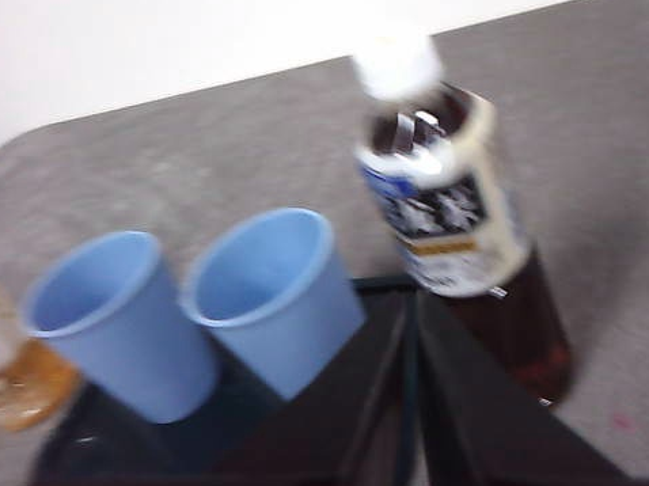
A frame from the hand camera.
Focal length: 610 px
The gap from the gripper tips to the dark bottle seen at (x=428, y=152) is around 106 millimetres.
